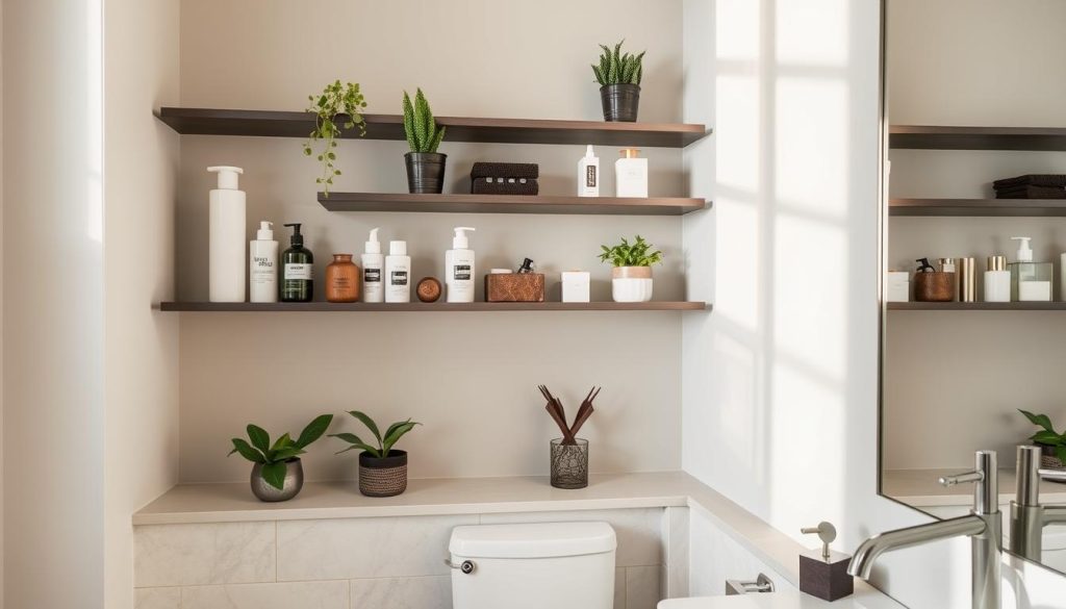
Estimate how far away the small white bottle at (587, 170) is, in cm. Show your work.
Edges: (588, 144), (588, 197)
Actual span ~ 15.0 cm
Apparent span = 197 - 144 = 53 px
Focal length ~ 760 px
Distance = focal length * actual span / apparent span = 760 * 15.0 / 53 = 215.1 cm
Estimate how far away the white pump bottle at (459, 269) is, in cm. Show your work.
Edges: (460, 226), (459, 303)
Actual span ~ 21.1 cm
Apparent span = sqrt((460 - 459)**2 + (303 - 226)**2) = 77 px
Distance = focal length * actual span / apparent span = 760 * 21.1 / 77 = 208.3 cm
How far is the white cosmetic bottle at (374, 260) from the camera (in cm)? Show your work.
Edges: (372, 228), (373, 303)
Actual span ~ 20.4 cm
Apparent span = sqrt((373 - 372)**2 + (303 - 228)**2) = 75 px
Distance = focal length * actual span / apparent span = 760 * 20.4 / 75 = 206.7 cm
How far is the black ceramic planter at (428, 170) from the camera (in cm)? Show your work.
Edges: (406, 172), (445, 172)
Actual span ~ 10.6 cm
Apparent span = 445 - 406 = 39 px
Distance = focal length * actual span / apparent span = 760 * 10.6 / 39 = 206.6 cm
